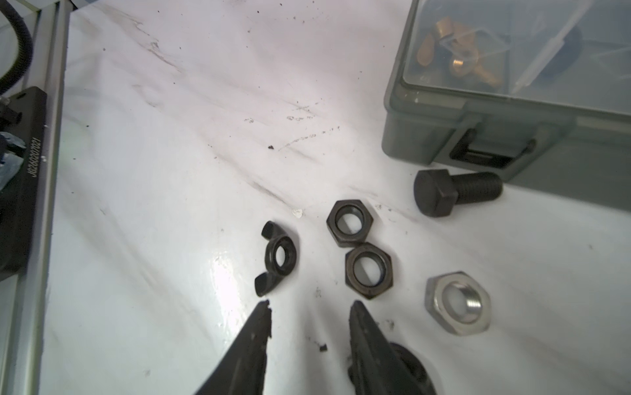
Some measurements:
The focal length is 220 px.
Input: From the wrist camera's view, if the gripper slides left, is it moving toward or away from the black hex bolt seen at (441,191)?
Output: Away from
Input: After a horizontal flip (left swapped with right), which half of the image would the silver nut seen at (463,321) be in, left or right?
Output: Left
Input: Hooking the black hex bolt seen at (441,191) and towing it rightward across the picture would take it which way, toward the centre or away from the centre?
Output: Away from the centre
Input: Seen from the wrist camera, if the arm fetches the silver nut seen at (463,321) and brings it back to the gripper's starting point, is the trip back a move to the left?
Output: Yes
